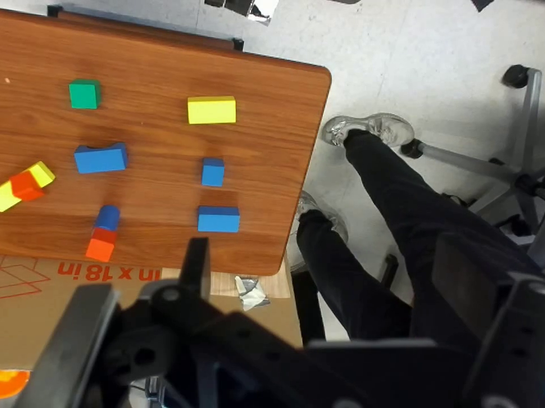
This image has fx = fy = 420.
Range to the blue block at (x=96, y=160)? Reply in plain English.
The blue block at (x=96, y=160) has a depth from the camera of 533 millimetres.
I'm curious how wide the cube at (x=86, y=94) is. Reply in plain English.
In reality, the cube at (x=86, y=94) is 34 millimetres wide.
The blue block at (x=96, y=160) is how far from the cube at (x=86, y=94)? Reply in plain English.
distance from the cube at (x=86, y=94) to the blue block at (x=96, y=160) is roughly 84 millimetres
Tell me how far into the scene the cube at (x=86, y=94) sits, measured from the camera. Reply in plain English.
The camera sees the cube at (x=86, y=94) at a depth of 494 millimetres.
